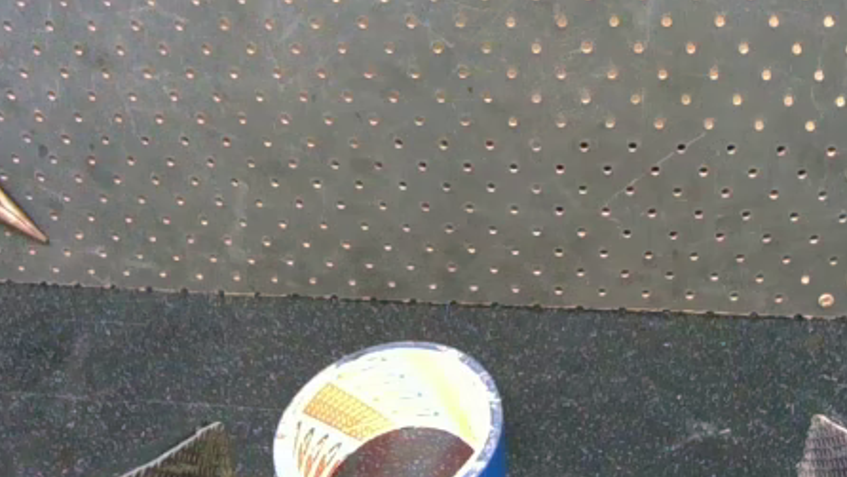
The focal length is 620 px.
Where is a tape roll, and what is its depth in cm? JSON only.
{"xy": [388, 451], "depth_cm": 28.9}
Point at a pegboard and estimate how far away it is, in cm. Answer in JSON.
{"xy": [741, 101], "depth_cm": 31.6}
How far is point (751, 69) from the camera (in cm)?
30.9
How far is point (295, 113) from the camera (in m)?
0.35
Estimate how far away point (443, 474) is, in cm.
27.9
